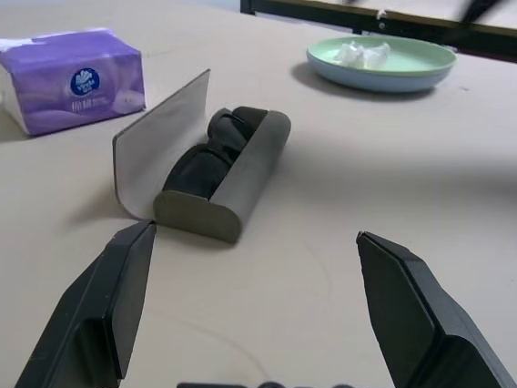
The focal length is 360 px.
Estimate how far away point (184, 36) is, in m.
0.650
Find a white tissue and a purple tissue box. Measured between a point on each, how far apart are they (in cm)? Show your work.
White tissue: at (354, 55), depth ≈ 44.8 cm
Purple tissue box: at (63, 81), depth ≈ 31.2 cm
Gap in the image plane ≈ 31.6 cm
Depth gap = 44.8 − 31.2 = 13.6 cm
Distance = √(gap in the image plane² + depth gap²) = √(31.6² + 13.6²) = 34.4 cm
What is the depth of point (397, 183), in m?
0.292
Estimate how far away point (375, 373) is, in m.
0.165
